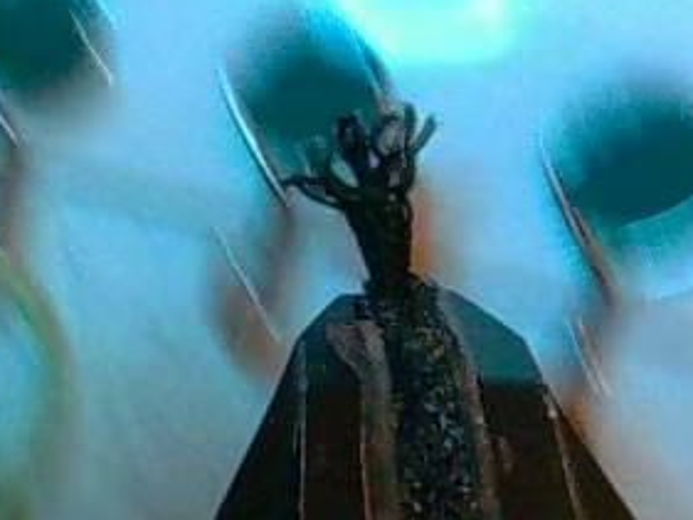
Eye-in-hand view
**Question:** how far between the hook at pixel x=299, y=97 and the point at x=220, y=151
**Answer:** 13 mm

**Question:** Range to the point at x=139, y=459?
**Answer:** 132 mm

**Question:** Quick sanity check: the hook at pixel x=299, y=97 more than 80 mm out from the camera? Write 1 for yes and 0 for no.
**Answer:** 1

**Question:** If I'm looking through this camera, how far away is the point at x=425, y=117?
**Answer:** 121 mm

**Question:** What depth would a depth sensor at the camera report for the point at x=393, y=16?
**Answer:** 121 mm

